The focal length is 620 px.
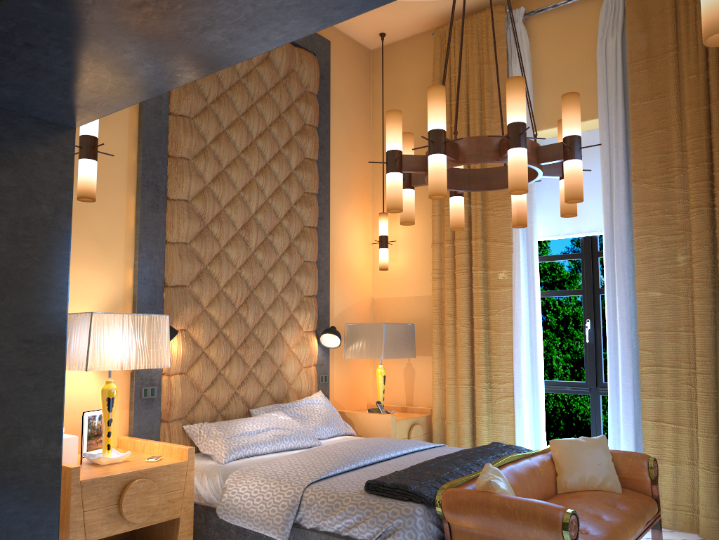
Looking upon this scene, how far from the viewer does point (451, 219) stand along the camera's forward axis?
3753mm

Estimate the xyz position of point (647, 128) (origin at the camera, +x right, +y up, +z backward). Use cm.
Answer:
(207, 111, -449)

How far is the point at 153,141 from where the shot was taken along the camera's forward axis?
13.5 feet

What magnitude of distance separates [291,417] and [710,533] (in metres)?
2.91

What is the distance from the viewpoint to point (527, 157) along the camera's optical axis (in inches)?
121

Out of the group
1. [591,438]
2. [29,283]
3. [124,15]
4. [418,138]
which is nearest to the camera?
[124,15]

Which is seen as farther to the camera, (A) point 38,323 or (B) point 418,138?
(B) point 418,138

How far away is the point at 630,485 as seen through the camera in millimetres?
3724

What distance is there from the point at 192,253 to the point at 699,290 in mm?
3419

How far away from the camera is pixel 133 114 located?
4058mm

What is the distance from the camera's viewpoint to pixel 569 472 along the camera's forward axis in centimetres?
365

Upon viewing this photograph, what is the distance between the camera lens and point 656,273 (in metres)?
4.38

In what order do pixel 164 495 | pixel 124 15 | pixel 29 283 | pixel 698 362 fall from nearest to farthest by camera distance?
pixel 124 15 < pixel 29 283 < pixel 164 495 < pixel 698 362

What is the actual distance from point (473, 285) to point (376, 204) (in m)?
1.44

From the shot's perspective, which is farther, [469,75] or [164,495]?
[469,75]

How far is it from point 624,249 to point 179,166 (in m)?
3.20

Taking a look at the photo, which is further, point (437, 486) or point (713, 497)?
point (713, 497)

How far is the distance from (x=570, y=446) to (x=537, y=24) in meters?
3.47

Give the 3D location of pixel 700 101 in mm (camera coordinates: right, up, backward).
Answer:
(2316, 1231, -4230)

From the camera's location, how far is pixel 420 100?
231 inches

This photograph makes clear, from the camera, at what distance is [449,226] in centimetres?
534

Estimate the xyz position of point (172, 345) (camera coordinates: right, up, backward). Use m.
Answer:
(-1.23, -0.41, -4.08)

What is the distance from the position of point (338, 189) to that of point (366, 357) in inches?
62.8
